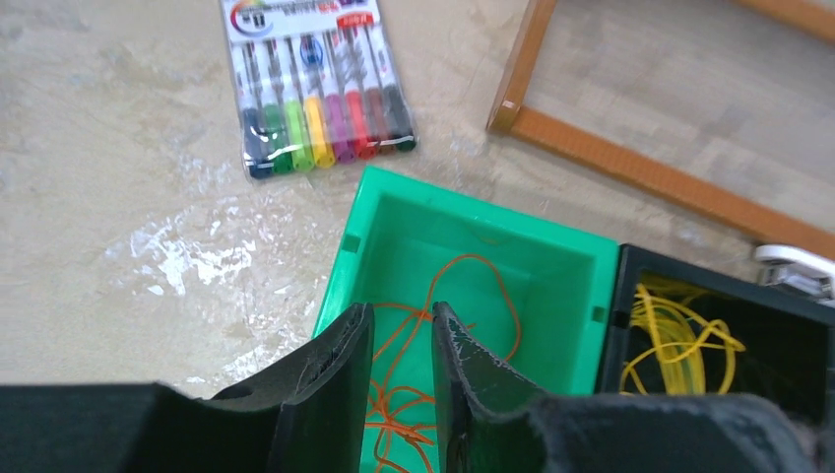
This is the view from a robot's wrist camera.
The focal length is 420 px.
Question: Where does the marker pack @ (x=316, y=83) sit laterally compared with the fingertips? Report lengths in meters. A rough figure will do.
Answer: 0.06 meters to the left

Question: What's the approach-axis offset to the marker pack @ (x=316, y=83) from the fingertips? Report lengths in meters. A rough figure will do.
Answer: 0.16 meters

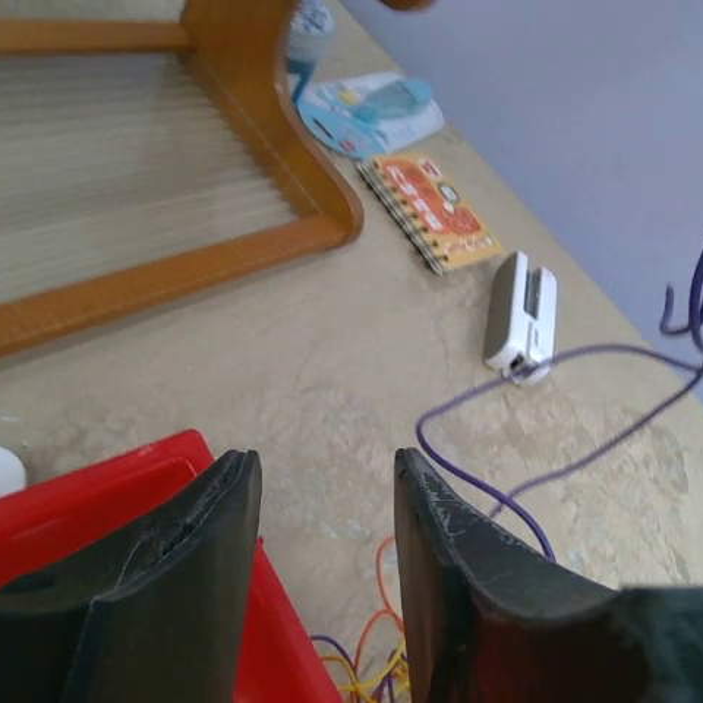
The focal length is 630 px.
Question: Where does the orange spiral notebook @ (x=435, y=210) sit laterally compared with the fingertips? Report lengths in meters. A rough figure will do.
Answer: 0.07 meters to the right

Question: What's the approach-axis offset to the orange spiral notebook @ (x=435, y=210) from the fingertips? Report lengths in meters. A rough figure will do.
Answer: 0.31 meters

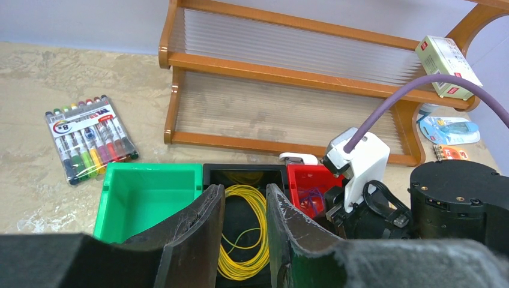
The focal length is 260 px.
Question: Where does the green bin @ (x=146, y=194) sit laterally compared with the fingertips? Report lengths in meters. A rough figure will do.
Answer: 0.16 meters to the left

Question: What's the approach-axis offset to the wooden rack @ (x=288, y=77) from the fingertips? Report lengths in meters. A rough figure will do.
Answer: 0.24 meters

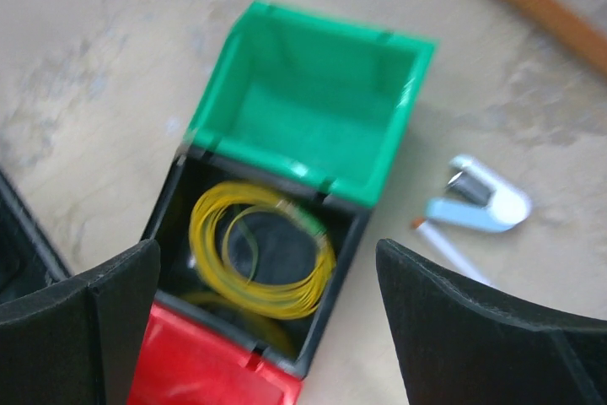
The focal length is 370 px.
Question: Where does the black bin @ (x=169, y=207) sit laterally compared with the fingertips? Report lengths in meters. A rough figure will do.
Answer: 0.09 meters to the left

Question: What's the approach-axis offset to the black bin @ (x=169, y=207) from the fingertips? Report lengths in meters. A rough figure will do.
Answer: 0.12 meters

